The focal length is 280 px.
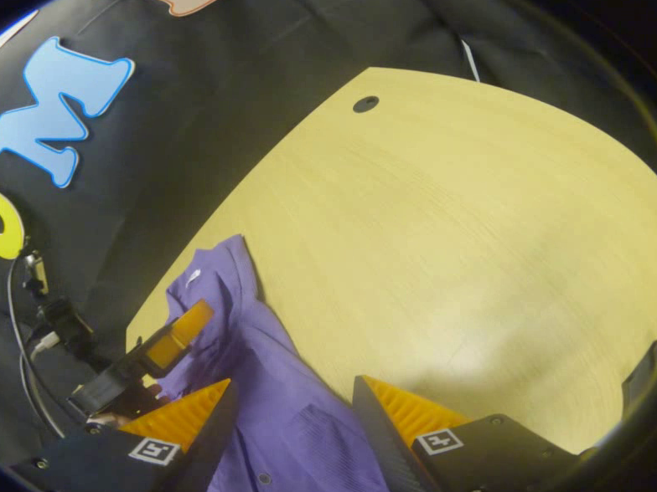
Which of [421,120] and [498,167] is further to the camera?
[421,120]

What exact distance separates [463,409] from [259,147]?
0.616m

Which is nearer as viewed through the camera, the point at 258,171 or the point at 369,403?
the point at 369,403

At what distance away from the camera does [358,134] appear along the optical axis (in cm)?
40.7

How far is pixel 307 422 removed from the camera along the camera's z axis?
0.654 feet

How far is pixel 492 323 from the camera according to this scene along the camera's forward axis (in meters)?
0.181

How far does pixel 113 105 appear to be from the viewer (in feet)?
1.071

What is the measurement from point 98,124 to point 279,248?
475 mm

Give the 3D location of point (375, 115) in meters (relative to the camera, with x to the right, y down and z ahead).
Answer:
(0.087, -0.250, 0.406)

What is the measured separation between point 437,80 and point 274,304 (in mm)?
500

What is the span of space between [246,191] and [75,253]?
20.27 inches

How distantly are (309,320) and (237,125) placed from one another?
0.466 m

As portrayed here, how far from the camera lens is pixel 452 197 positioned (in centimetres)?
25.8

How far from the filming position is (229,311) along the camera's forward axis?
0.348 metres

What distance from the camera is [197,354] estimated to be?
13.11 inches

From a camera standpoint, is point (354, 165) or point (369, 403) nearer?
point (369, 403)

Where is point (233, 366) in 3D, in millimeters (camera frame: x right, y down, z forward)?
(-122, 183, 309)

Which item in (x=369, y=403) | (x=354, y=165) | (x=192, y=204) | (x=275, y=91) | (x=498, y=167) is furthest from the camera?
(x=192, y=204)

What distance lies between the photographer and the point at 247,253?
16.61 inches

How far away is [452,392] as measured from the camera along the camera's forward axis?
6.69 inches

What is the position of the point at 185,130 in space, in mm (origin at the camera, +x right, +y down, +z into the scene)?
(-277, -276, 446)

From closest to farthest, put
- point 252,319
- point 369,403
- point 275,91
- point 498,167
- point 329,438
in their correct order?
point 369,403, point 329,438, point 498,167, point 252,319, point 275,91

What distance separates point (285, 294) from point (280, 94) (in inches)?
18.48
